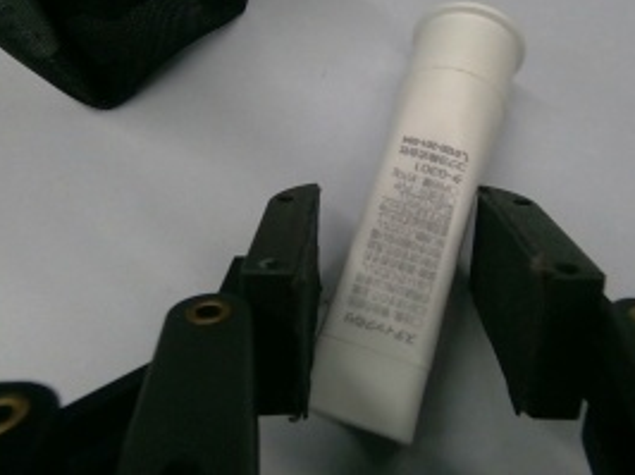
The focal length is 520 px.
[request] Report the depth value at the white tube at pixel 385,311.
[reply] ~77mm.
[request] Edge to edge, how wide is the white tube at pixel 385,311?
[reply] ~18mm.
